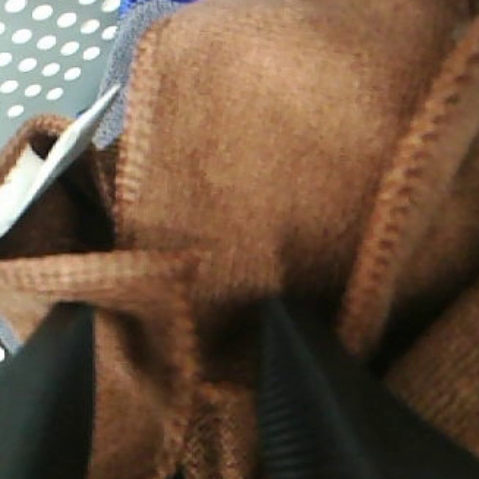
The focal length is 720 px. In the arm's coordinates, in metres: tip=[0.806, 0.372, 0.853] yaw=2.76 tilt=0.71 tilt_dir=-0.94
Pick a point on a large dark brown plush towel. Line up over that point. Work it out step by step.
Large dark brown plush towel: pixel (460, 252)
Where the gripper would land: (172, 351)
Offset right in the picture ≈ 0.042 m
Offset up in the picture ≈ 0.018 m
Picture right, in the arm's axes = (cos(yaw), sin(yaw)) = (cos(2.76), sin(2.76)) = (-0.928, 0.372)
Picture up, in the arm's axes = (-sin(yaw), cos(yaw)) = (-0.372, -0.928)
Move = offset right × picture right + offset up × picture up = 0.042 × (-0.928, 0.372) + 0.018 × (-0.372, -0.928) = (-0.046, -0.001) m
Target = tip + move = (0.806, 0.372) + (-0.046, -0.001) = (0.760, 0.371) m
Distance to move = √((-0.046)² + (-0.001)²) = 0.046 m
Already lined up (within 0.02 m)? 0.046 ≥ 0.02, so no
